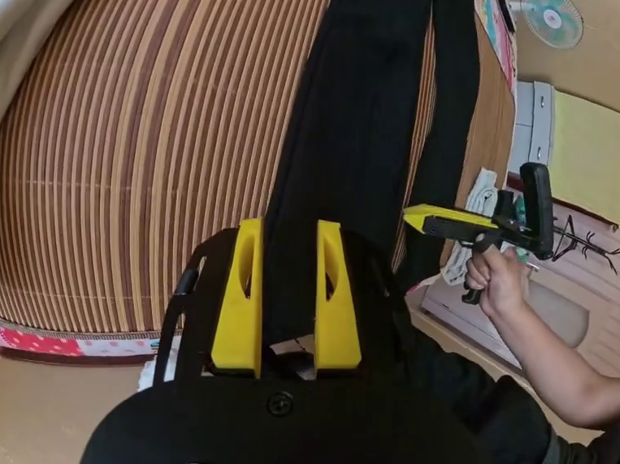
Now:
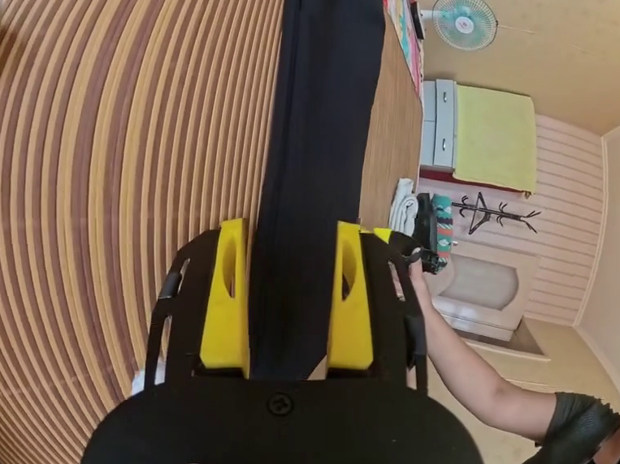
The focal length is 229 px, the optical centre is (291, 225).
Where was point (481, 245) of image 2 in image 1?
[561, 276]
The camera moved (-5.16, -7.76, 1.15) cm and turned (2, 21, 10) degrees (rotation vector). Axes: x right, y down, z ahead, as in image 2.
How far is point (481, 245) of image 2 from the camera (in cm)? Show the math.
In image 1: (561, 276)
Lens distortion: too large to triangulate
Depth ≈ 183.6 cm
